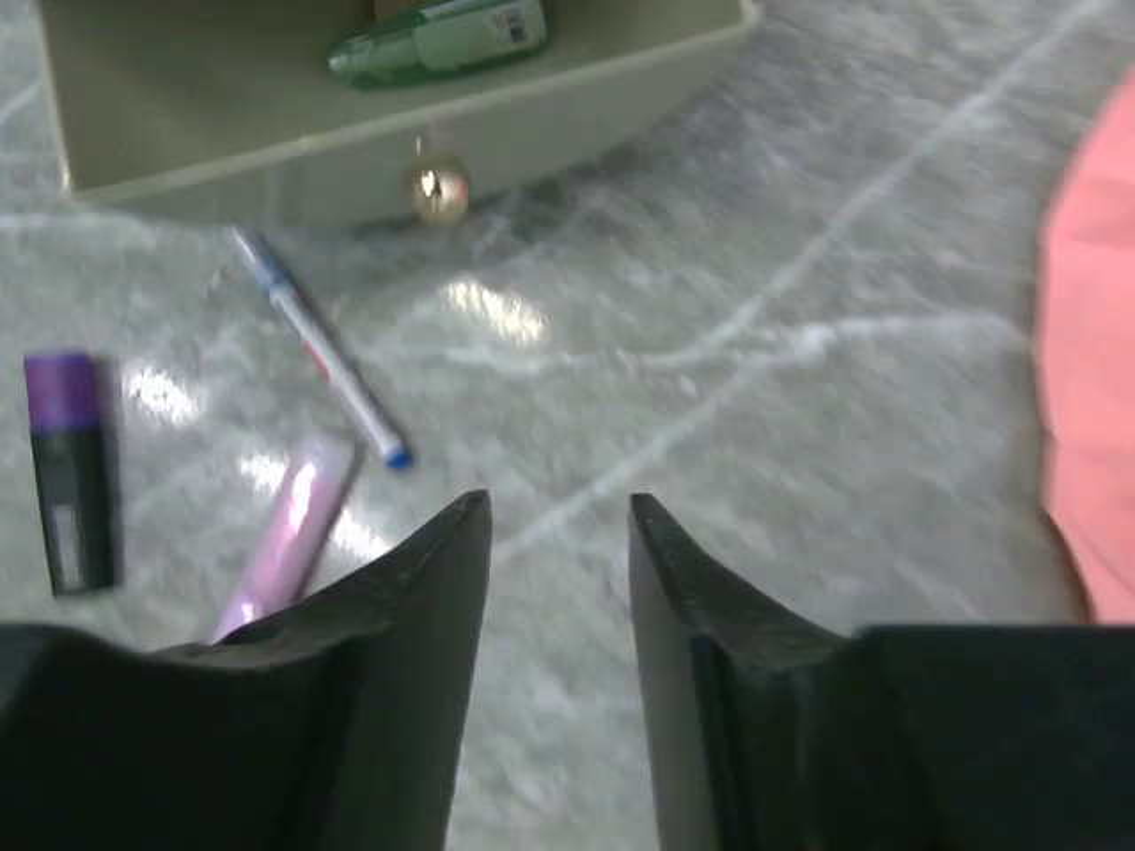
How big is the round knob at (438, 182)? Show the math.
Real size ≈ 2.2 cm
Opposite edges: (438, 156), (438, 224)
Size in the image = 224 - 156 = 68 px
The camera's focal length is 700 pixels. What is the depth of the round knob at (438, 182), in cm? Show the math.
Distance = focal length × real size / size in the image = 700 × 2.2 / 68 = 22.6 cm
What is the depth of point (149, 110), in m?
0.240
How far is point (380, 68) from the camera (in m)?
0.275
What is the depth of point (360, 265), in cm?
30.3
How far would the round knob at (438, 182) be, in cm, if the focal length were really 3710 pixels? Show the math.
Distance = focal length × real size / size in the image = 3710 × 2.2 / 68 = 120.0 cm
